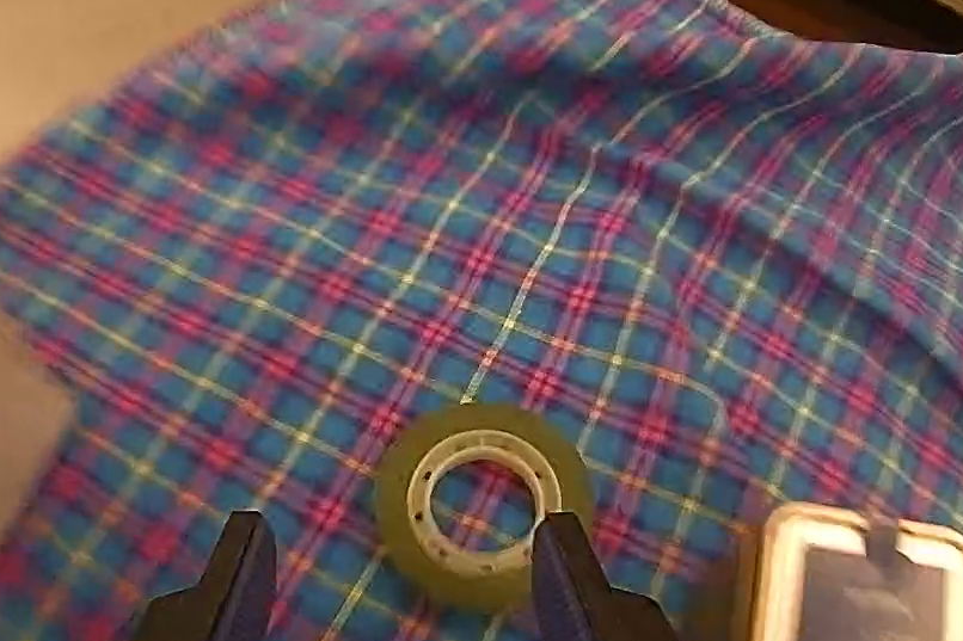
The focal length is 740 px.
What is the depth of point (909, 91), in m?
0.201
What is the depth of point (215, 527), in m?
0.161
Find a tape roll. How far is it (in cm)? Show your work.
Position in the image: (464, 435)
Edge pixels: (409, 577), (548, 421)
Size in pixels = sqrt((548 - 409)^2 + (577 - 421)^2) = 209 px
Actual size: about 4.8 cm
Distance from the camera = focal length * actual size / size in pixels = 740 * 4.8 / 209 = 17.0 cm
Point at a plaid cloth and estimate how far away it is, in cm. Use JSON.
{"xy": [770, 267], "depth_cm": 19.3}
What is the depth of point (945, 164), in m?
0.221
